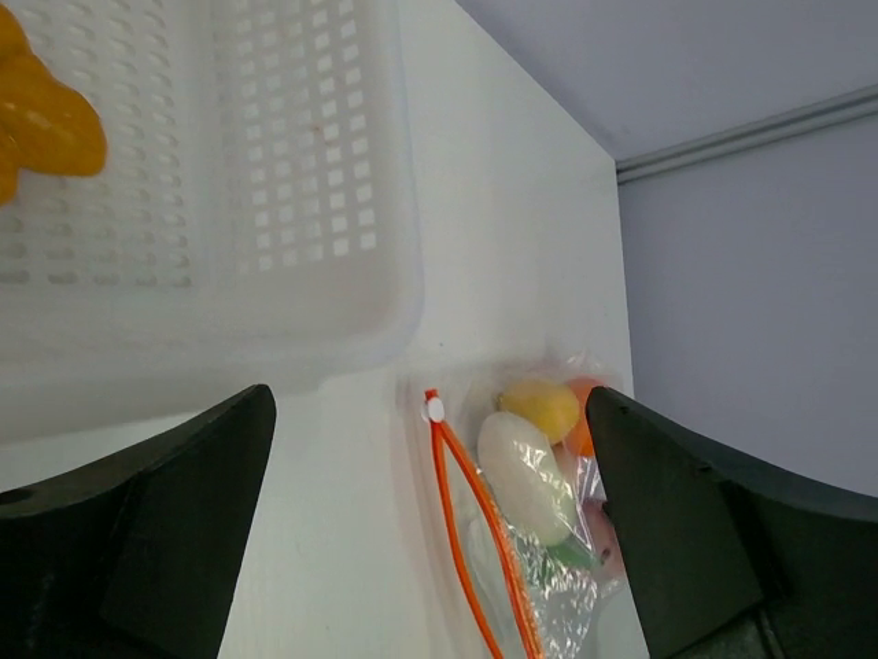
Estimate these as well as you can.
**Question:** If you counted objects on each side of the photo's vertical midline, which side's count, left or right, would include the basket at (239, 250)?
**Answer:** left

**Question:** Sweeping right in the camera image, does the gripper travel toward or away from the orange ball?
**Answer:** toward

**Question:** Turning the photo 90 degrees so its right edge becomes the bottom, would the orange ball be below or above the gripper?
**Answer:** below

